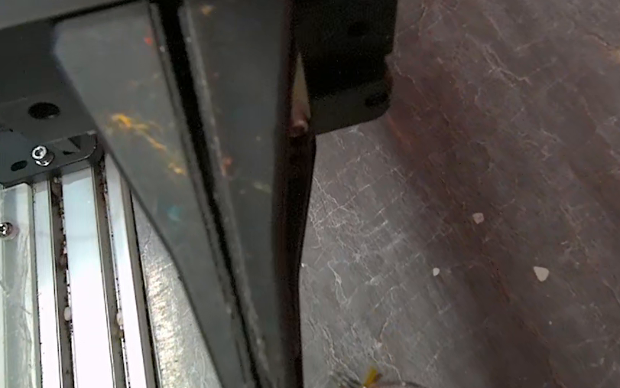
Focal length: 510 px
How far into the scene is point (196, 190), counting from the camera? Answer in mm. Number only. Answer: 97
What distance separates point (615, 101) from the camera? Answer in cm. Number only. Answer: 34.0
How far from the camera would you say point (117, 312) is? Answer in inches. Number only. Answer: 13.2
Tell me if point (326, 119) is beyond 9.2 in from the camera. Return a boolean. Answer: False
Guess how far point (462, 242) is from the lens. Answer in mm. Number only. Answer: 316
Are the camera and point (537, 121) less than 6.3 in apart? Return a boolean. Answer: False
